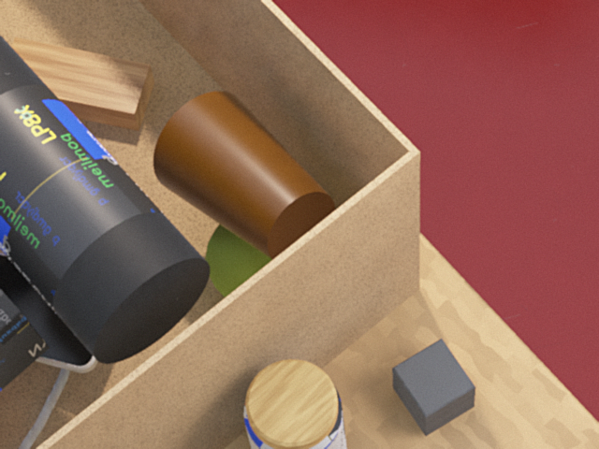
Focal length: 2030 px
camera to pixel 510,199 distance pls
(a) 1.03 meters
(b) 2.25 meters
(b)
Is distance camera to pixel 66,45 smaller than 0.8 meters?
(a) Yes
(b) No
(b)
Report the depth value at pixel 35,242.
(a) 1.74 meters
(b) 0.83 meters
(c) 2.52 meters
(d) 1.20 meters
(d)
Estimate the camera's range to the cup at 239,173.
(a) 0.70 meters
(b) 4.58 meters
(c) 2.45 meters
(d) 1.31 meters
(d)
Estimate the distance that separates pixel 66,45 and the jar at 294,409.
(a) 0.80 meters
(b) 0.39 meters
(b)
